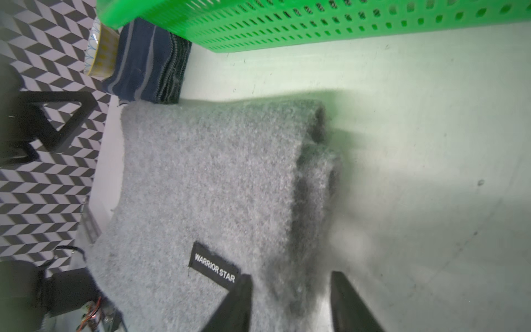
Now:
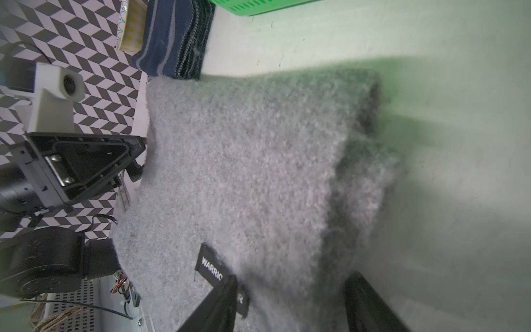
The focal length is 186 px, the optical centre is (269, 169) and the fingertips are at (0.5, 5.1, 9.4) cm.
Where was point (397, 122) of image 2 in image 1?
[338, 133]
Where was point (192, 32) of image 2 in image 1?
[172, 63]
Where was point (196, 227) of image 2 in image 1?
[187, 230]
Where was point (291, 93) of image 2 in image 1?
[264, 116]
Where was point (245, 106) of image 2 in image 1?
[229, 126]
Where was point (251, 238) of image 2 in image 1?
[240, 223]
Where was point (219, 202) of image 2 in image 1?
[210, 202]
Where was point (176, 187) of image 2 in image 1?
[164, 199]
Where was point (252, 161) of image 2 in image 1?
[237, 166]
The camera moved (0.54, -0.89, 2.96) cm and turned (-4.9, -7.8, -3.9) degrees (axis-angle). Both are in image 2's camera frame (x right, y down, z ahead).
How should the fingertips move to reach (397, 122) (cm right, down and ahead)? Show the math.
Match in image 1: (338, 133)
Lens distortion: small
Corrected for the turn = (338, 133) rotated by (4.9, 7.8, 3.9) degrees = (373, 119)
Parallax in x = 373 − 397 = -24 px
Pixels from centre = 373 − 269 = 104 px
Depth = (focal length × move right − pixels from centre × move ahead) ÷ parallax = (186 × 0.54 − 104 × 2.96) ÷ (-24) = (100.44 − 307.84) ÷ (-24) = -207.4 ÷ (-24) = 8.6 cm
Right of the camera ≈ 6.0 cm
Down from the camera ≈ -2.0 cm
From the fingertips = (right, down, depth) − fingertips = (6.0, -2.0, 8.6) − (0.5, 5.1, 9.4) = (5.5, -7.1, -0.8) cm
Is that point where the fingertips would close? no
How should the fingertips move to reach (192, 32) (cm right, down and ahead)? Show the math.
Match in image 1: (172, 63)
Lens distortion: small, but non-square pixels can throw off triangulation
Estimated depth ≈ 22.4 cm
Right of the camera ≈ -9.3 cm
Down from the camera ≈ -15.3 cm
From the fingertips = (right, down, depth) − fingertips = (-9.3, -15.3, 22.4) − (0.5, 5.1, 9.4) = (-9.8, -20.4, 13.0) cm
Is that point where the fingertips would close? no
